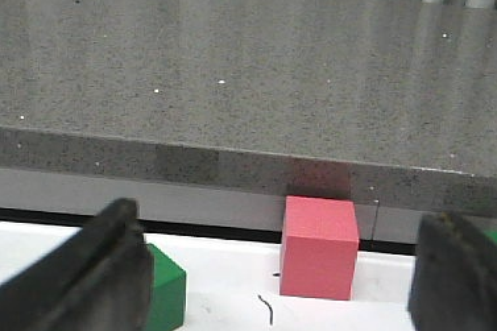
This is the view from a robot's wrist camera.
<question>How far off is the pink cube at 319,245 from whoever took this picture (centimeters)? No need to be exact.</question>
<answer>52cm</answer>
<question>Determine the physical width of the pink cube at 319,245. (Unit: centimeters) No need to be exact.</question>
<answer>6cm</answer>
